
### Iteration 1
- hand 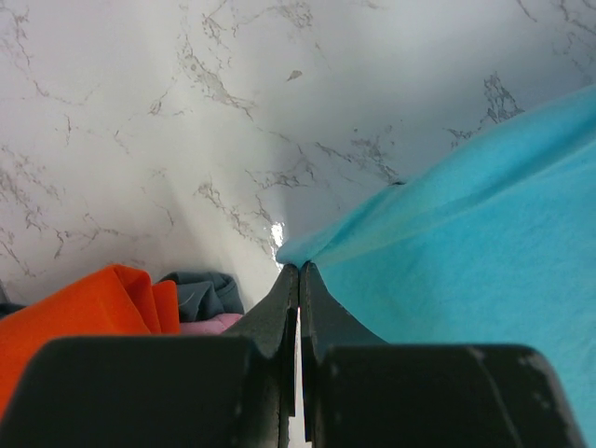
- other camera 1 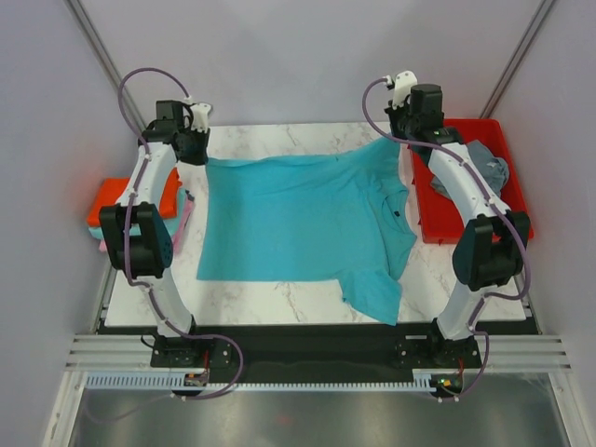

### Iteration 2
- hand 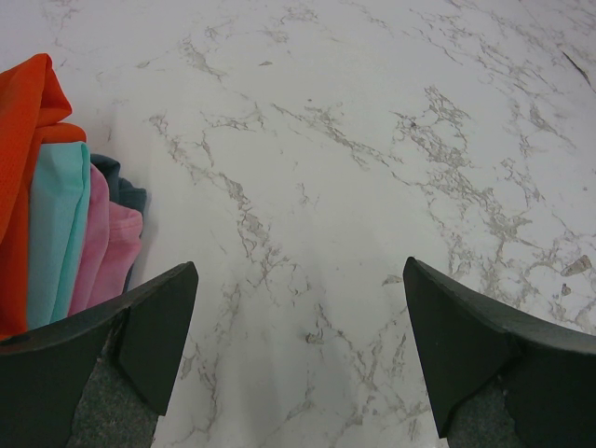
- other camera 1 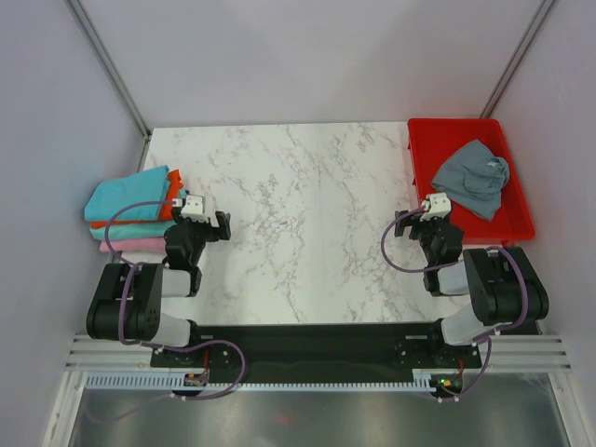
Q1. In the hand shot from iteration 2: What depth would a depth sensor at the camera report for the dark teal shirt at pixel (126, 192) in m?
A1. 0.240 m, roughly.

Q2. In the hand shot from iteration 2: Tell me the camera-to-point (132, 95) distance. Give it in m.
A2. 0.308 m, roughly.

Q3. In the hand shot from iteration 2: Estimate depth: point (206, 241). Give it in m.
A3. It's 0.241 m away.

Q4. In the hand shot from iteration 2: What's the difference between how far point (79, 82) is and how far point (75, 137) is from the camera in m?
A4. Roughly 0.100 m farther from the camera.

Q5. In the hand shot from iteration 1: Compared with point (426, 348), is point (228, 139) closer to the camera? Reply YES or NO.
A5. NO

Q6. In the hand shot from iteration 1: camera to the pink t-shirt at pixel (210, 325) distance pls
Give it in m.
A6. Looks like 0.251 m.

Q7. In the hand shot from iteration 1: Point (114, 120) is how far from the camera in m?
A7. It's 0.285 m away.

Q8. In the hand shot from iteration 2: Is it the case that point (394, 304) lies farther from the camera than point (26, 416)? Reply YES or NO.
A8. YES

